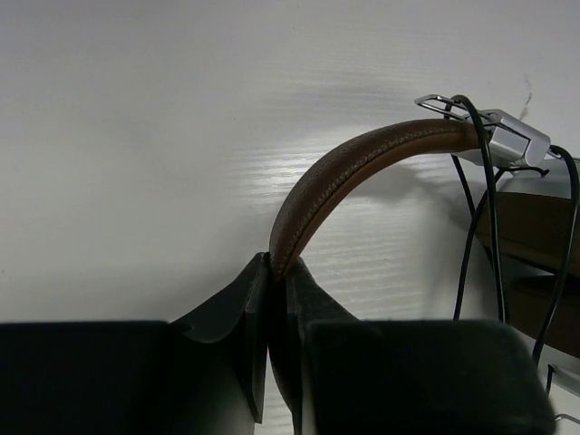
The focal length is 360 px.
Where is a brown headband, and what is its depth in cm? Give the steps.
Location: (375, 149)
Endpoints: (270, 238), (448, 119)
Span in pixels = √((448 − 270)² + (238 − 119)²) = 214 px
Actual span ≈ 8.0 cm
Distance = focal length × actual span ÷ span in pixels = 360 × 8.0 ÷ 214 = 13.5 cm
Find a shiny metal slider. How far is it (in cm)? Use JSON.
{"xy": [517, 144], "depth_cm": 13.4}
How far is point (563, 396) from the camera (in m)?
0.204
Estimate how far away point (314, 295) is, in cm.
9.7
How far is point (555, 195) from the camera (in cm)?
15.1
